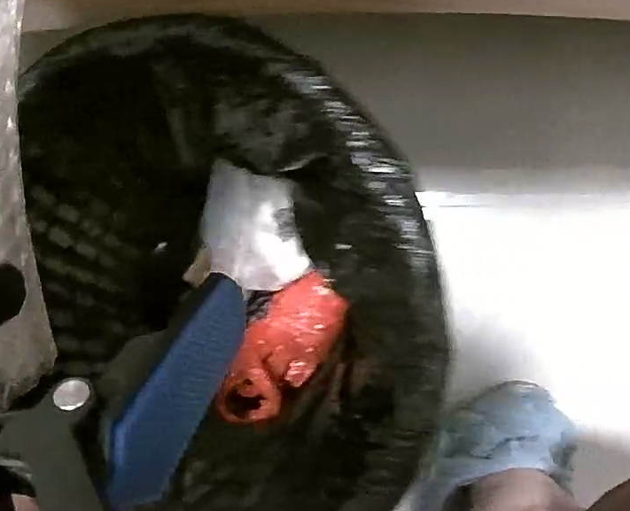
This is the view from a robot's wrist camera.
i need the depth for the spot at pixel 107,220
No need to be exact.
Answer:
0.39 m
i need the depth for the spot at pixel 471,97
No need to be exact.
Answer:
0.45 m
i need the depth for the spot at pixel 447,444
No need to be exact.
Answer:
0.42 m
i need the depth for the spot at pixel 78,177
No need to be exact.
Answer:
0.34 m
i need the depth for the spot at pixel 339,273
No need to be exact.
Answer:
0.25 m
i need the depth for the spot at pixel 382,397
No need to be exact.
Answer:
0.23 m
